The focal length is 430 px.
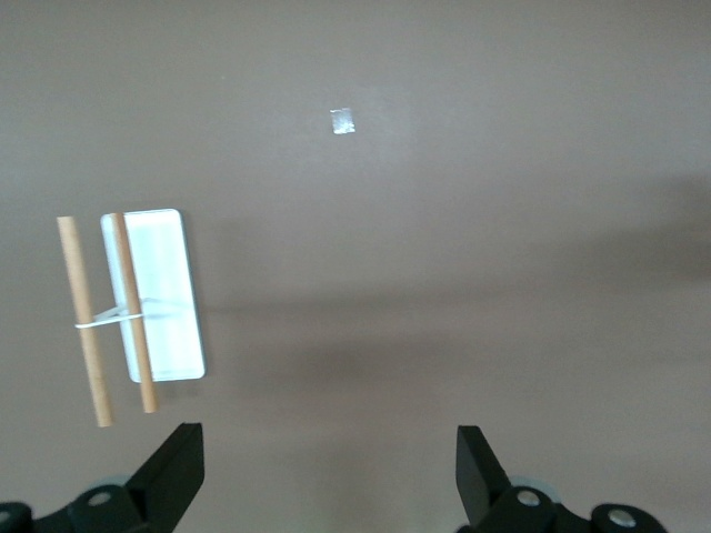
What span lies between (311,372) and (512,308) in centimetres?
29.4

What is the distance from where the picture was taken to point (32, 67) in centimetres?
54.5

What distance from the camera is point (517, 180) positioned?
55.9 centimetres

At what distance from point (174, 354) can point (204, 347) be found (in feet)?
0.138

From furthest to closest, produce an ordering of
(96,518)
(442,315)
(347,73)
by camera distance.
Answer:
1. (442,315)
2. (347,73)
3. (96,518)

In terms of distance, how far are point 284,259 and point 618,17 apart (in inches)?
20.28

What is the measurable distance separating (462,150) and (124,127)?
43.9 centimetres

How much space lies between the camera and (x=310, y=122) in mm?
551

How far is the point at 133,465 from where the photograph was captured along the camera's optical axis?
0.641 metres

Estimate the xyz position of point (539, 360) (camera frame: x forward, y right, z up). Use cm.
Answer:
(60.2, 25.3, -12.5)

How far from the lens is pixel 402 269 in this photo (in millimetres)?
582

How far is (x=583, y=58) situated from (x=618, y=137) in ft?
0.356

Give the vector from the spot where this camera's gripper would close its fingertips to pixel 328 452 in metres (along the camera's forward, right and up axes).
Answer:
(0.467, -0.035, -0.204)

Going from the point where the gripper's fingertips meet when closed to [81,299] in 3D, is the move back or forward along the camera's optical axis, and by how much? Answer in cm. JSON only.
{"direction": "forward", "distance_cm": 29.6}

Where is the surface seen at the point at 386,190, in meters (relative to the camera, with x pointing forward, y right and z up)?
(0.565, 0.035, 0.106)

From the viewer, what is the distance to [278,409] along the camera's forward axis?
62.1 centimetres

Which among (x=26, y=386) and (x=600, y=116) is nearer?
(x=600, y=116)

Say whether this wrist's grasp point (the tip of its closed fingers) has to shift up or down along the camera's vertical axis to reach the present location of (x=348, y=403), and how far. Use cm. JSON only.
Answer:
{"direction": "down", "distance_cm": 12.8}

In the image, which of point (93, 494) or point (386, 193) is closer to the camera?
point (93, 494)

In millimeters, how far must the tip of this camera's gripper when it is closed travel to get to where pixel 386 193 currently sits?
436

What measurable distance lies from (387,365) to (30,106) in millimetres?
583

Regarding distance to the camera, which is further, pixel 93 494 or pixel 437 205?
pixel 437 205

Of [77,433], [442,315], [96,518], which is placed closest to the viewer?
[96,518]

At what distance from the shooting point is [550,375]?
60.5 centimetres

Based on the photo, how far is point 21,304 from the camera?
0.600m

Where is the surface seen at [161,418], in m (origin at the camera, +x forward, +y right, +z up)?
(0.626, -0.289, -0.215)

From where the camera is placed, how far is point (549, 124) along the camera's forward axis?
0.547 m
